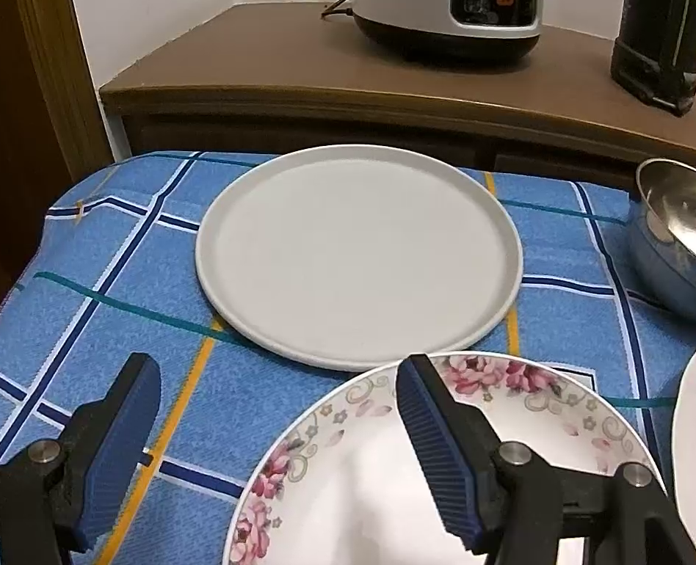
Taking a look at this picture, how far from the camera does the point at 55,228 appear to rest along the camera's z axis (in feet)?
0.985

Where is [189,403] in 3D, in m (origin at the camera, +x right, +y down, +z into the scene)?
(-0.073, 0.058, 0.198)

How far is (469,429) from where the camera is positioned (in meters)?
0.089

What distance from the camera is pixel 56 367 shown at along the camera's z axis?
0.201 metres

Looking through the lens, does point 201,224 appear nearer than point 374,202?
Yes

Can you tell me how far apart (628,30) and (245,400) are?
515 millimetres

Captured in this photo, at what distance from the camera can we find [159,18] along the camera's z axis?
0.434 metres

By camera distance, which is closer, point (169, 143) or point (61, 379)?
point (61, 379)

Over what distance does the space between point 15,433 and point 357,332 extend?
7.22 inches

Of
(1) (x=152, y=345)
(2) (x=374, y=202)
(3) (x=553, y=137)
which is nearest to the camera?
(1) (x=152, y=345)

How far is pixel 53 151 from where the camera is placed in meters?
0.328

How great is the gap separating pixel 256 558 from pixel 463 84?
376 millimetres

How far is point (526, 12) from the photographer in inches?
13.89

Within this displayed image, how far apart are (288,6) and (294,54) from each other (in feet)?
0.909

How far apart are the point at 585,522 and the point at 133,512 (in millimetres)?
166

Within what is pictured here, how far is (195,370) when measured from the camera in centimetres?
21.2

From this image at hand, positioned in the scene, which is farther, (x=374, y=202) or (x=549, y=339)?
(x=374, y=202)

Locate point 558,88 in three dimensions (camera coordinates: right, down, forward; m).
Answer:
(0.212, -0.180, 0.377)

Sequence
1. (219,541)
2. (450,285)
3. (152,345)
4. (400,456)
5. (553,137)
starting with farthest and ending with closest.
(553,137), (450,285), (152,345), (400,456), (219,541)

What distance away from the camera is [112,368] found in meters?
0.206

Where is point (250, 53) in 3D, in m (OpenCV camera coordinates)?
(-0.096, -0.239, 0.420)

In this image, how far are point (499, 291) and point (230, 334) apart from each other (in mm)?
150

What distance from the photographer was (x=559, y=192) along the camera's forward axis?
32.3 cm
